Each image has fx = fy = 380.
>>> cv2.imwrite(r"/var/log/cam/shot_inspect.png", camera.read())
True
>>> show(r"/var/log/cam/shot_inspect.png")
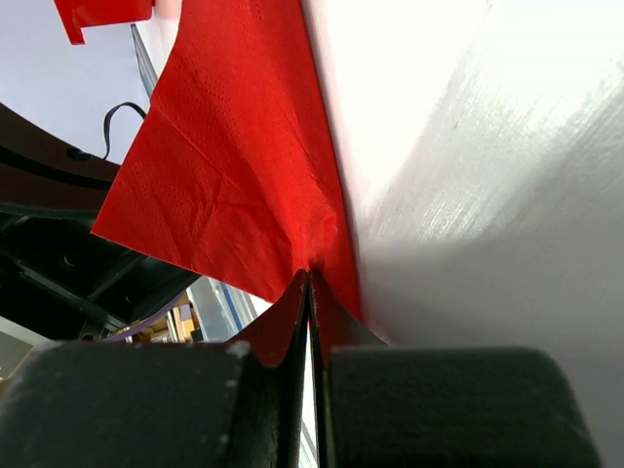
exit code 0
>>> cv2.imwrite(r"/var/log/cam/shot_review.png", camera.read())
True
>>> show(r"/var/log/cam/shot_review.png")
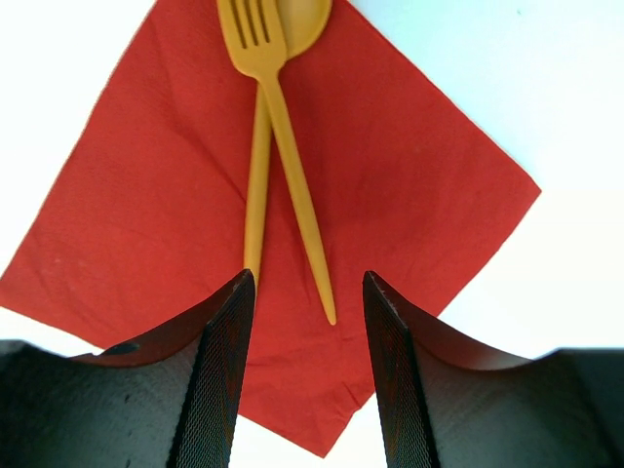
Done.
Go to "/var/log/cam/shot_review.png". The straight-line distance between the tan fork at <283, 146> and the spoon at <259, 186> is 2 centimeters.
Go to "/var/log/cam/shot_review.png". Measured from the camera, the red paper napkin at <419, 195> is 19 centimeters away.
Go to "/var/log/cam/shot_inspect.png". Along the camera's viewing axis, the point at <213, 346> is 3 centimeters out.
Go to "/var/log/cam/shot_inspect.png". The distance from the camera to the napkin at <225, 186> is 15 centimeters.
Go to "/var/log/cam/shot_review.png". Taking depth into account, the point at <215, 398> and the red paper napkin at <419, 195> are 14 centimeters apart.
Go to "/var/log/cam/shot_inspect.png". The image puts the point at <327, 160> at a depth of 12 centimeters.
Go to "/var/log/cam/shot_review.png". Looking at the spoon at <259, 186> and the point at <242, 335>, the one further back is the spoon at <259, 186>.
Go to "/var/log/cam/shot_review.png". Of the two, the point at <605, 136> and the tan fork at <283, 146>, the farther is the point at <605, 136>.
